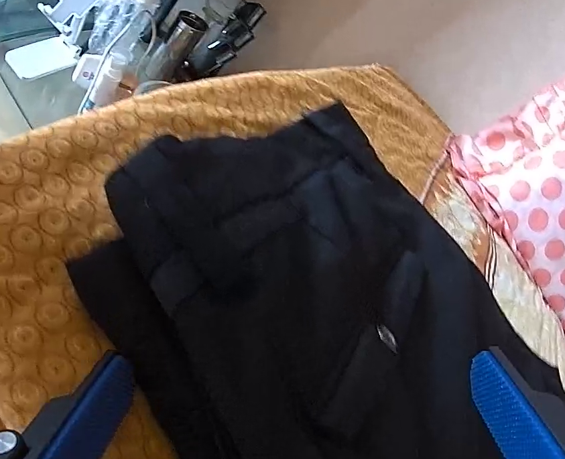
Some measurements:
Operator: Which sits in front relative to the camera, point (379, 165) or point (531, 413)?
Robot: point (531, 413)
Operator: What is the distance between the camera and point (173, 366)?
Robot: 115 mm
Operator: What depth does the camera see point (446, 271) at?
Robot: 224 mm
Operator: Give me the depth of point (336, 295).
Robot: 153 mm
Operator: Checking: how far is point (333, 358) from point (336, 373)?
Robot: 5 mm
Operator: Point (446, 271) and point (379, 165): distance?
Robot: 79 mm
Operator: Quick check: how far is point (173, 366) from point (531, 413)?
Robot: 97 mm
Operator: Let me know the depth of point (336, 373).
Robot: 128 mm
